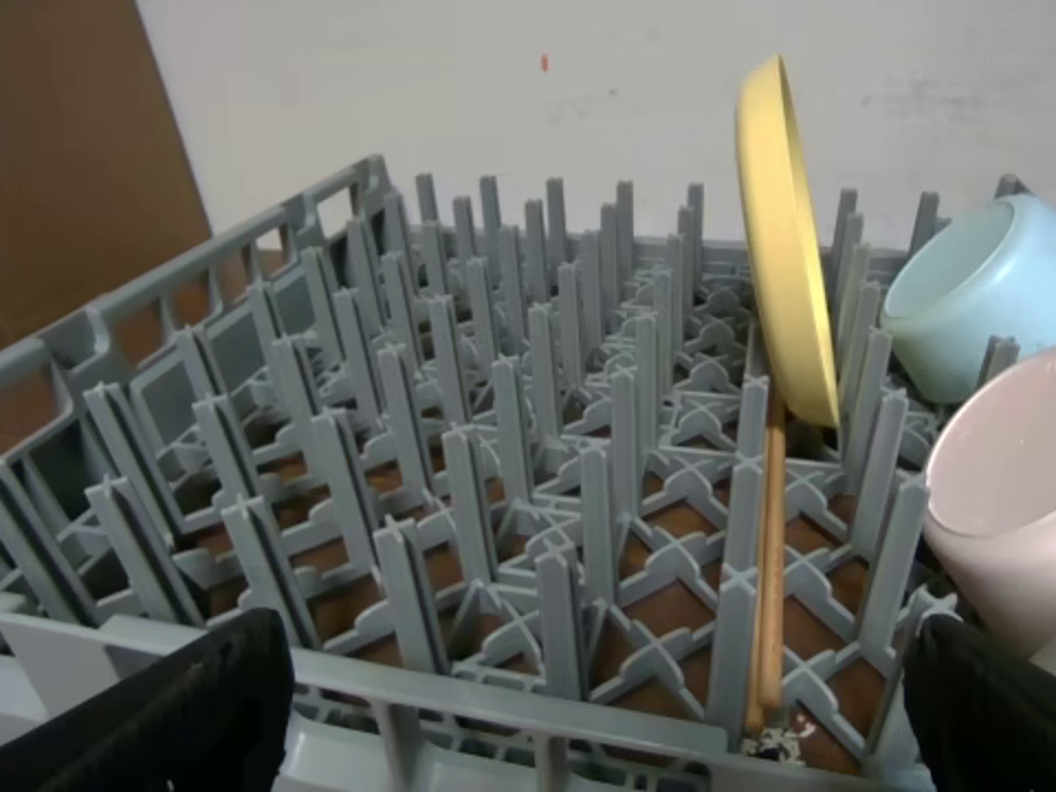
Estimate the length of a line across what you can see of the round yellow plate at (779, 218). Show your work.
Physical size ~ 15.3 cm
Opposite edges: (756, 72), (810, 422)
Size in pixels = sqrt((810 - 756)**2 + (422 - 72)**2) = 354 px
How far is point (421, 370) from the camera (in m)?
0.453
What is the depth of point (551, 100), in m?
0.565
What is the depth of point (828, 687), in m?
0.250
